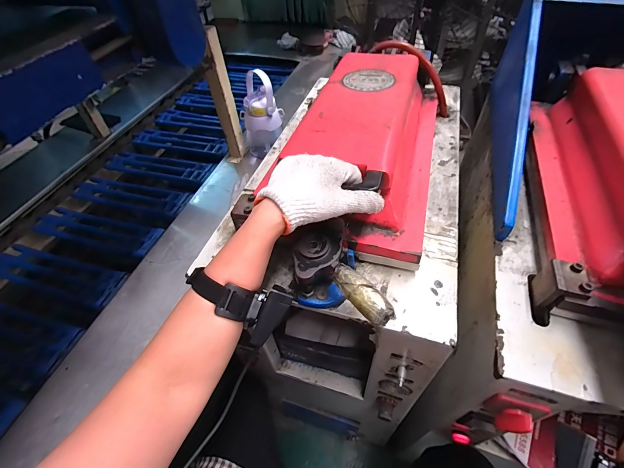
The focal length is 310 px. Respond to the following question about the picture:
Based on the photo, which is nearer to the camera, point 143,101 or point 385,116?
point 385,116

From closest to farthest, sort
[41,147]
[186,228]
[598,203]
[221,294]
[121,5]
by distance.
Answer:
[221,294], [598,203], [121,5], [186,228], [41,147]

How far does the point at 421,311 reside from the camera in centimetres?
42.0

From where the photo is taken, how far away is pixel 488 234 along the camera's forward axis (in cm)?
52.5

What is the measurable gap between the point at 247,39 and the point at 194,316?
2.040 meters

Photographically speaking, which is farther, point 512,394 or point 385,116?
point 385,116

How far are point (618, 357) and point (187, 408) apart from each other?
0.488 metres

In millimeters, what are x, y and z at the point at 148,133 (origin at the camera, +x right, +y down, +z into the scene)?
(-586, -359, 1115)

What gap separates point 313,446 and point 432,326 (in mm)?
901

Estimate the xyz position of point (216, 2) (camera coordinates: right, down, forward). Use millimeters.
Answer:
(-562, -1358, 1827)

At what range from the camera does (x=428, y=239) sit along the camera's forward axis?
49.8cm

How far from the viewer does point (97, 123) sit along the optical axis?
100.3 cm

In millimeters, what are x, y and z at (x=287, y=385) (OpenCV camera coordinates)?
(-70, 442, 908)

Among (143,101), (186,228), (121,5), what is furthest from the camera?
(143,101)

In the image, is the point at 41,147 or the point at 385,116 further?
the point at 41,147

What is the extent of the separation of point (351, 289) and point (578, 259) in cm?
30.3

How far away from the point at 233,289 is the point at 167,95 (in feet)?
4.091

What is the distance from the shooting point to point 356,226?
0.465 m

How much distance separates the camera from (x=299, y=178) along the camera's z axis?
1.214 ft

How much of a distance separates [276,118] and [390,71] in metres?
0.349

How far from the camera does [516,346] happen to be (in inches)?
14.99

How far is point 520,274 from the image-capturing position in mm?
445

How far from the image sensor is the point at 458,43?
168.7 centimetres
